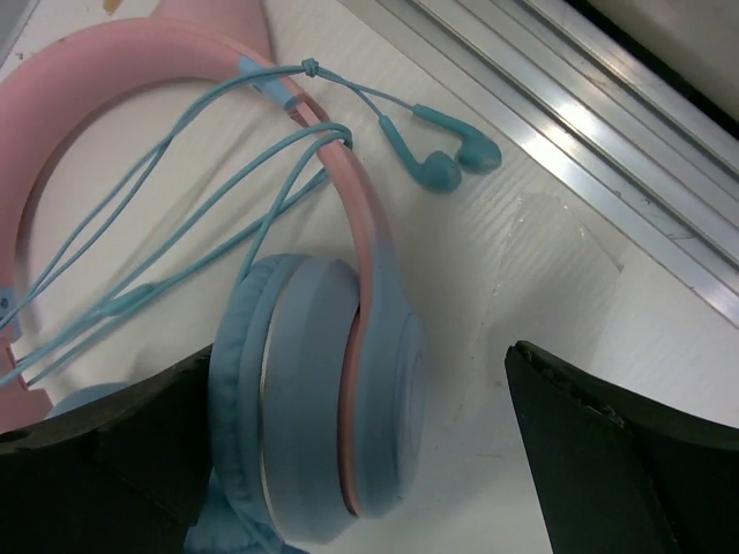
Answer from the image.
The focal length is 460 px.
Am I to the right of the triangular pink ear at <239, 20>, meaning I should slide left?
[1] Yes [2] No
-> 1
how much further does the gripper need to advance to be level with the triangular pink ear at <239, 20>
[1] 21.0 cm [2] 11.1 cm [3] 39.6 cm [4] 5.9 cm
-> 2
